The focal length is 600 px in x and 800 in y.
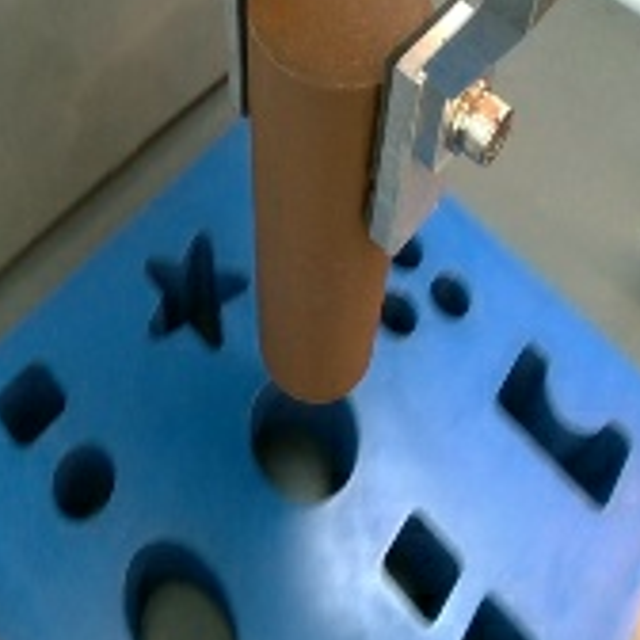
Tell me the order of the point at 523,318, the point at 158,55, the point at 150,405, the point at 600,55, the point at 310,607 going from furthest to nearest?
1. the point at 600,55
2. the point at 158,55
3. the point at 523,318
4. the point at 150,405
5. the point at 310,607

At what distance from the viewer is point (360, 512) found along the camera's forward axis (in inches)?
8.97

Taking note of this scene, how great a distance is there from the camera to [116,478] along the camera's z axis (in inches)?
8.68

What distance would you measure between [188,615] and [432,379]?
0.12m

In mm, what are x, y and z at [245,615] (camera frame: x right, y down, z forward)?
(-26, 76, 209)

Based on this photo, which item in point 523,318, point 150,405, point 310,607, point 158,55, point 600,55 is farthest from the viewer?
point 600,55

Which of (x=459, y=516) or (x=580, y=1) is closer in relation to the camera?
(x=459, y=516)

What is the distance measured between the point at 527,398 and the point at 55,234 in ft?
0.82

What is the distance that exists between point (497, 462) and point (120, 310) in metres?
0.16

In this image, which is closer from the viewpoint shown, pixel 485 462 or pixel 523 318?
pixel 485 462

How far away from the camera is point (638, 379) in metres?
0.27

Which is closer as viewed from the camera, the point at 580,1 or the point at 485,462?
the point at 485,462

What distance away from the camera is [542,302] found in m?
0.28

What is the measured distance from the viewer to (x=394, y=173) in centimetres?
12.7

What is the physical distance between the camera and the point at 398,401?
0.813ft

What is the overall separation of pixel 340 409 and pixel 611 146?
0.26 meters

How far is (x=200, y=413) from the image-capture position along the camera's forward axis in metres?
0.23

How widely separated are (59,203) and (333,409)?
6.98 inches

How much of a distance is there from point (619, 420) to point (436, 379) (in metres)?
0.08

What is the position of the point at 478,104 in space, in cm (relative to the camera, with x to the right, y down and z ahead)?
(3.1, -3.2, 11.8)

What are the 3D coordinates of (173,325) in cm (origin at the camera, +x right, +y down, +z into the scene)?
(-7.2, 0.2, 28.9)

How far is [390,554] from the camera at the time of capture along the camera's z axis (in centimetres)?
26.3

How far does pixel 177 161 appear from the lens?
1.142 ft
